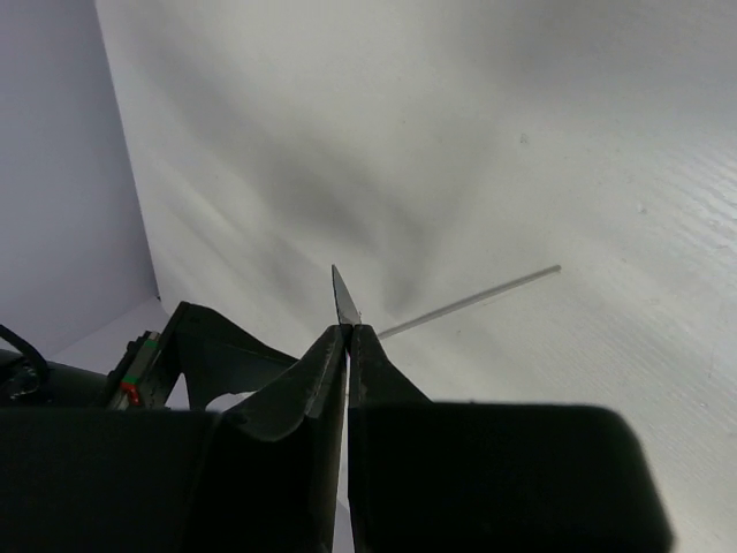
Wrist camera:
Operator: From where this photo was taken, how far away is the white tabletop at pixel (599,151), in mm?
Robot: Approx. 172 millimeters
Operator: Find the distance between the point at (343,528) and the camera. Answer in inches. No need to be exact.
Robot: Approx. 3 inches
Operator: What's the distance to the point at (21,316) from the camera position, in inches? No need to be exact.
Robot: Approx. 23 inches
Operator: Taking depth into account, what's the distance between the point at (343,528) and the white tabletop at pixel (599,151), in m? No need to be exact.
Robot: Approx. 0.16 meters
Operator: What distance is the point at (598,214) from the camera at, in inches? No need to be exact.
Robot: Approx. 7 inches
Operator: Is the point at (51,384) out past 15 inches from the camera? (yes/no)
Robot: No
